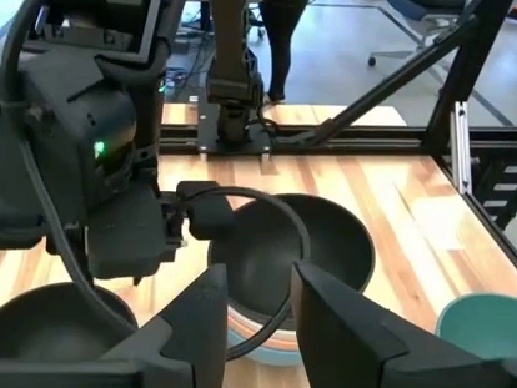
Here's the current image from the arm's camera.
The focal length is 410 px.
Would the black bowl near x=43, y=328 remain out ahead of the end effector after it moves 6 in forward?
yes
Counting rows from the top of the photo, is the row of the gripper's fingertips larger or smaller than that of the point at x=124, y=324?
The row number is smaller for the gripper's fingertips.
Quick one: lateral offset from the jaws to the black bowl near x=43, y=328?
It comes to 0.184 m to the left.
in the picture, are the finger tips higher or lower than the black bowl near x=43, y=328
In the picture, the finger tips appear higher than the black bowl near x=43, y=328.
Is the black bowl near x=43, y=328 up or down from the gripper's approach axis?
Shift down.
